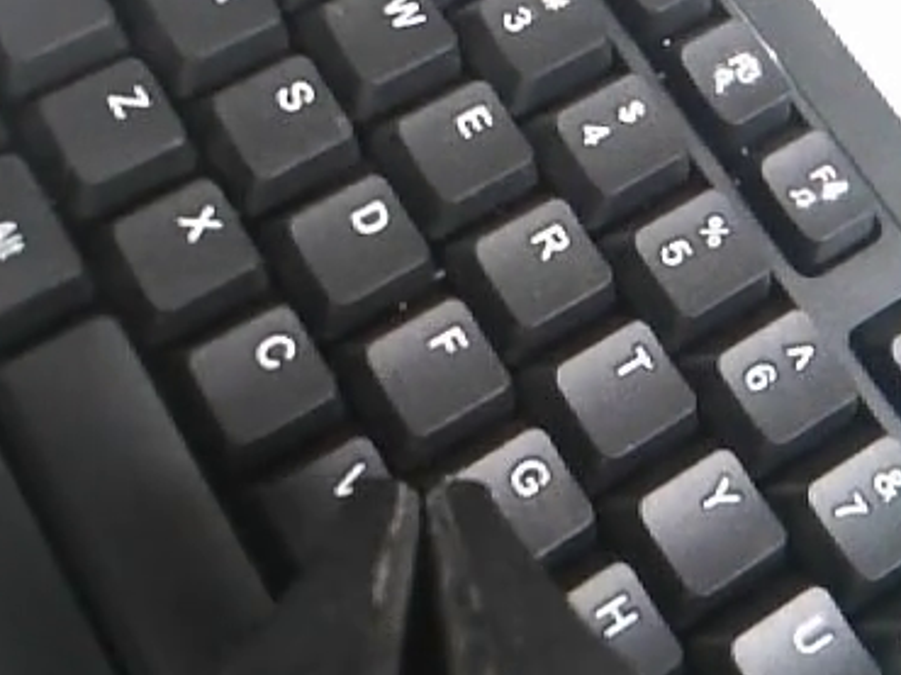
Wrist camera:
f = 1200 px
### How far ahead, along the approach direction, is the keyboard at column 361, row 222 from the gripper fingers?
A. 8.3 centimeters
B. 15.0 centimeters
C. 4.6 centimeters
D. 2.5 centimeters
C

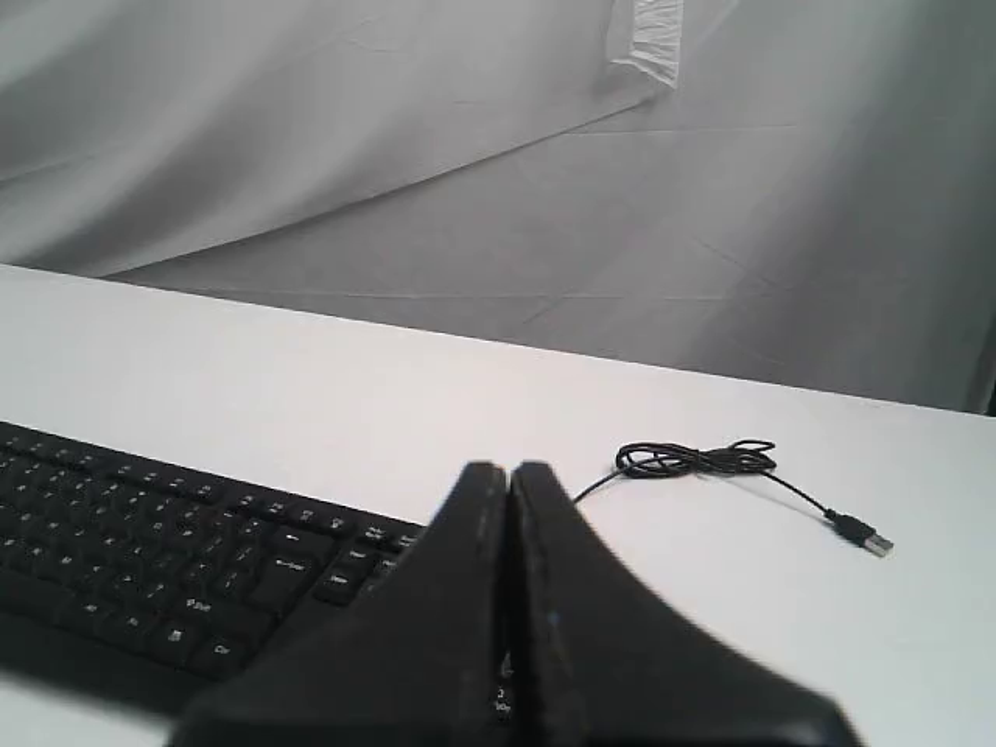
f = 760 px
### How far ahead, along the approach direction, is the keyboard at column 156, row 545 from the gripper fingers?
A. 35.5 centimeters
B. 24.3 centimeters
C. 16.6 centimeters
B

